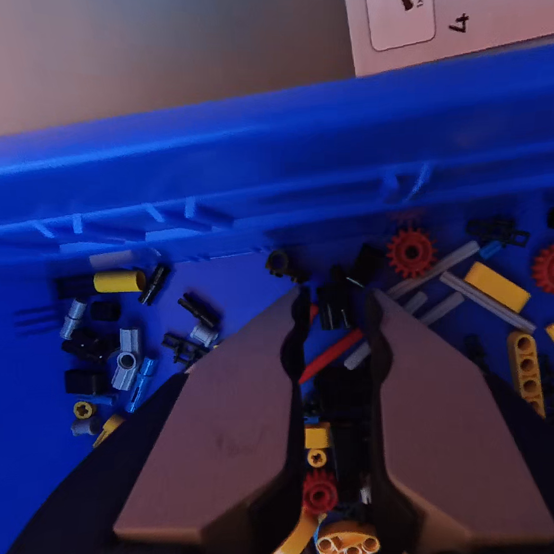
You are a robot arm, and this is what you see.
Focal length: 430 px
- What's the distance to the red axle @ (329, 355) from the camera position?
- About 6.1 in from the camera.
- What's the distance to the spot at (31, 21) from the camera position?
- About 7.0 in from the camera.
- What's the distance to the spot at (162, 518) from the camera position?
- About 2.5 in from the camera.
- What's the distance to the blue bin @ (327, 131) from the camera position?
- About 2.4 in from the camera.
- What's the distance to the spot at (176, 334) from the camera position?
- About 6.8 in from the camera.
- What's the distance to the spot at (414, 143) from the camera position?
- About 2.7 in from the camera.
